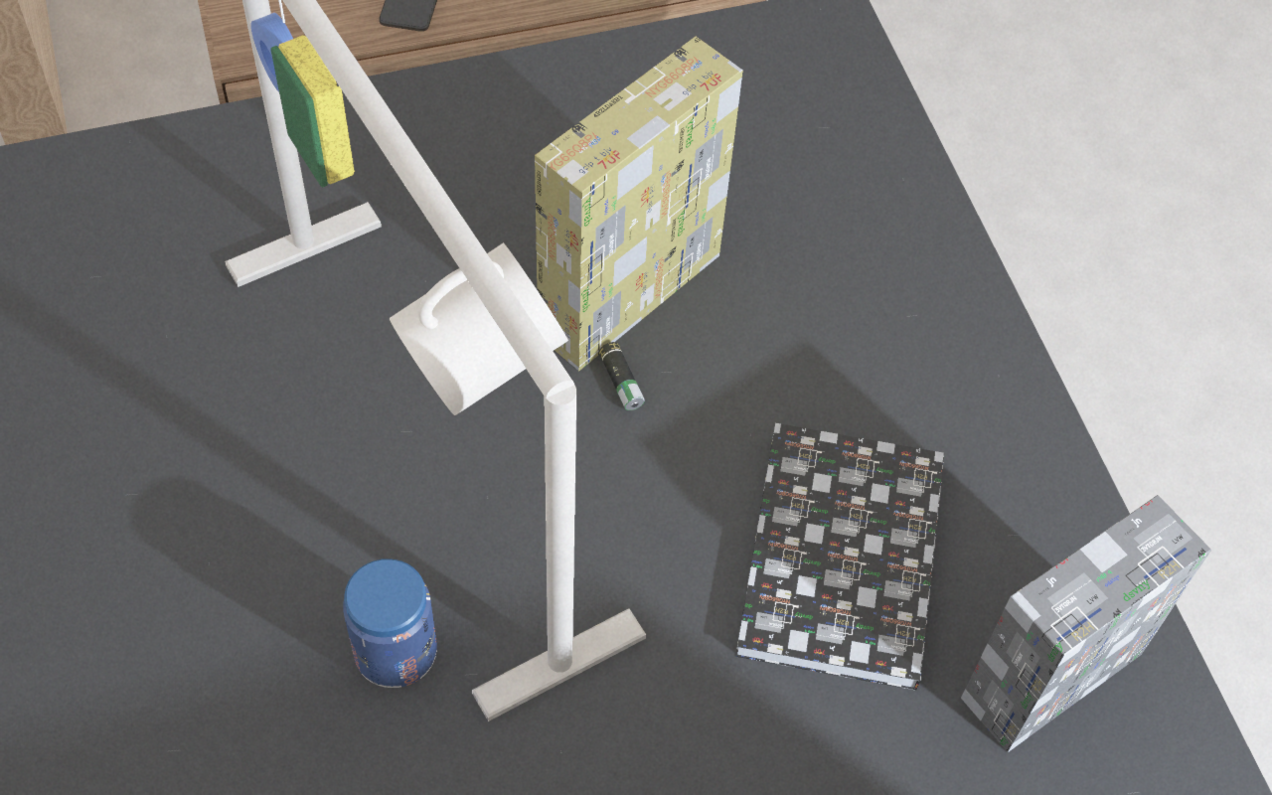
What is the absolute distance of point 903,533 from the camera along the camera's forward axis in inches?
63.71

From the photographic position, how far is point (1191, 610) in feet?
8.606

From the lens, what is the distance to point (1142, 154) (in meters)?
3.110

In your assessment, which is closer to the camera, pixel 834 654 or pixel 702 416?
pixel 834 654

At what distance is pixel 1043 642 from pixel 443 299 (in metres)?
0.540

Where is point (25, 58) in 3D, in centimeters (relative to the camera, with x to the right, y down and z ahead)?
(-99.2, -55.1, 283.6)

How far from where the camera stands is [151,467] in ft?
5.416

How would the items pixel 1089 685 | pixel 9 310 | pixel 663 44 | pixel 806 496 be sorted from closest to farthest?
1. pixel 1089 685
2. pixel 806 496
3. pixel 9 310
4. pixel 663 44

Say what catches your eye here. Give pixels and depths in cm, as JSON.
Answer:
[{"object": "mug", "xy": [470, 334], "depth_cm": 128.3}, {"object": "jar", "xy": [390, 623], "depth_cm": 144.5}]

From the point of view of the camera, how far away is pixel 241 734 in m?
1.511

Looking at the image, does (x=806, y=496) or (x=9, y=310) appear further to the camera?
(x=9, y=310)

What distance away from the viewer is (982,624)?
1594 mm

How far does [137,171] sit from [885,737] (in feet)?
3.183

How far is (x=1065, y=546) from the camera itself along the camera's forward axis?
1642 millimetres

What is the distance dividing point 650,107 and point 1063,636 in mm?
578

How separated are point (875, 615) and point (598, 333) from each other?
1.265 ft

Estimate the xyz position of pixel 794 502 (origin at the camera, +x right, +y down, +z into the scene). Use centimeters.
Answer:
(14.8, 9.8, 163.2)

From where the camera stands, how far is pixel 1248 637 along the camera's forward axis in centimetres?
260.2
